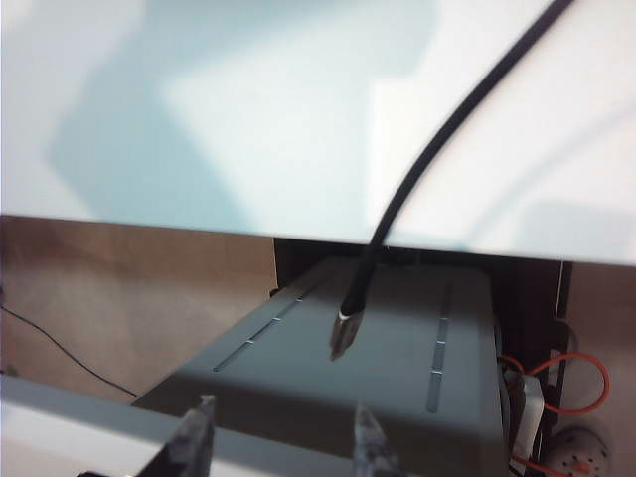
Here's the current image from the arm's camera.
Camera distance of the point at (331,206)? 14.4 centimeters.
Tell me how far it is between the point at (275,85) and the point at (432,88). 4.7 centimeters.
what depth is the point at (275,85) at 13.8 centimeters.
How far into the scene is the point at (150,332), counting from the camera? 128.8 centimeters.
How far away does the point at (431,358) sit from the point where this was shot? 48.2 centimeters.
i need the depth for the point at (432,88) 12.2 centimeters.
